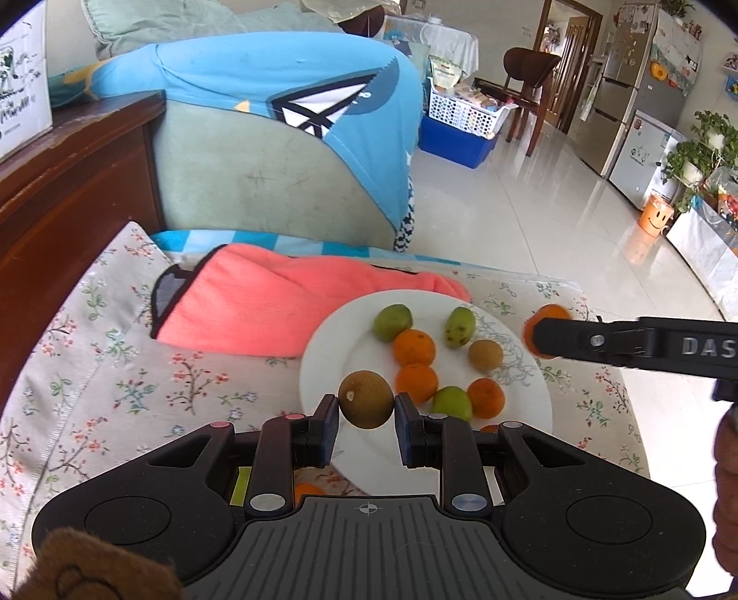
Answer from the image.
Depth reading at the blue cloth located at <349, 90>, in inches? 11.3 in.
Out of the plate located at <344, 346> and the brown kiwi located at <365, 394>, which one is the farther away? The plate.
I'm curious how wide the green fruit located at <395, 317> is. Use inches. 1.0 in.
